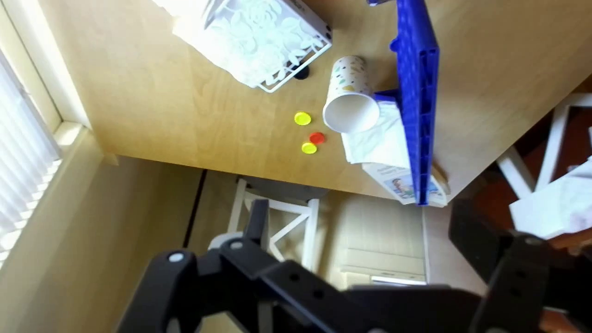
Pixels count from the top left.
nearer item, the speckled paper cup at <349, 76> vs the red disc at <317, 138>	the speckled paper cup
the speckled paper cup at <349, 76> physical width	2.9 in
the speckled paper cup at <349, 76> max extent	4.9 in
